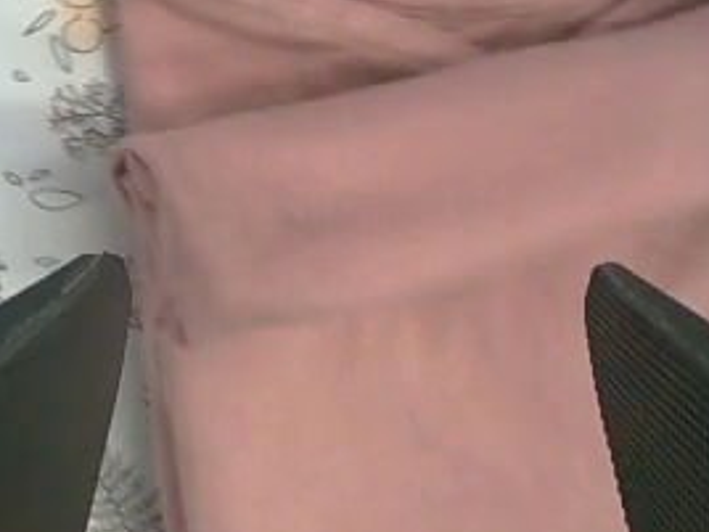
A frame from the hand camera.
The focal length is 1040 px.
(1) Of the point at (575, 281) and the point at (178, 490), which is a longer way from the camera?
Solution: The point at (575, 281)
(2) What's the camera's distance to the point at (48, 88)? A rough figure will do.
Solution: Roughly 0.21 m
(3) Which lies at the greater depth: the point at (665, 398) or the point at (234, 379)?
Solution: The point at (234, 379)
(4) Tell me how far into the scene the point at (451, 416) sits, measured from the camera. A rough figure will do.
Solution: Roughly 0.26 m
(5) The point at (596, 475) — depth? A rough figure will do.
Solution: Roughly 0.29 m
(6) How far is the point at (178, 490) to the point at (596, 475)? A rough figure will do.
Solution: Roughly 0.12 m
